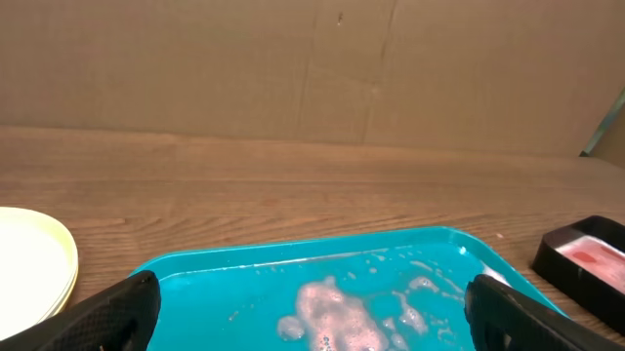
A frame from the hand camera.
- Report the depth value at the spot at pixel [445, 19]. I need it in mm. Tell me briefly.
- Looks like 607 millimetres.
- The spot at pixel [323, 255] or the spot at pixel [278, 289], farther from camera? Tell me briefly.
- the spot at pixel [323, 255]
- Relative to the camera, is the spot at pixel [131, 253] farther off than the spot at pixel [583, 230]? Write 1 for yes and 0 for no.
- 0
